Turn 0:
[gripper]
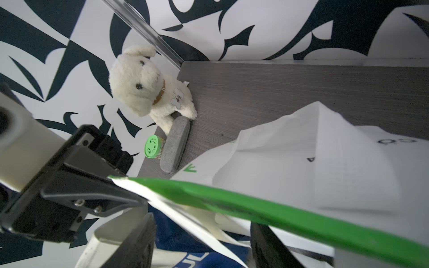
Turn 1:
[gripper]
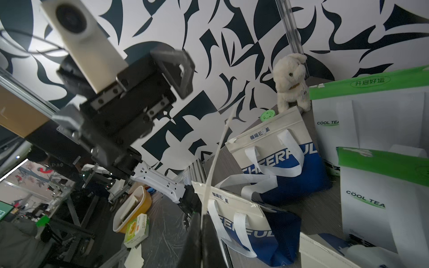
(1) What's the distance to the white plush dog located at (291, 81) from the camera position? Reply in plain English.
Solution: The white plush dog located at (291, 81) sits about 572 mm away.
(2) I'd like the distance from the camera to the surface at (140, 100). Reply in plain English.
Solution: 192 mm from the camera.
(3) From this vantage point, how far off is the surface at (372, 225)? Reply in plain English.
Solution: I'd say 241 mm.
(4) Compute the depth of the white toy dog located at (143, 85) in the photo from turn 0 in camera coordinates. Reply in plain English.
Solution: Maybe 328 mm.
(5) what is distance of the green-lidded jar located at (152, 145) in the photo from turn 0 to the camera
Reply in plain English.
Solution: Estimated at 454 mm.
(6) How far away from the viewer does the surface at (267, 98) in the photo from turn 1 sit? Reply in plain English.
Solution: I'd estimate 835 mm.
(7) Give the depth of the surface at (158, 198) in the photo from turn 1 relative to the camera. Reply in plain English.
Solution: I'd say 907 mm.
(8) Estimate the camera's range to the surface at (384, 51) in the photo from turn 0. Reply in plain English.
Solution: That's 243 mm.
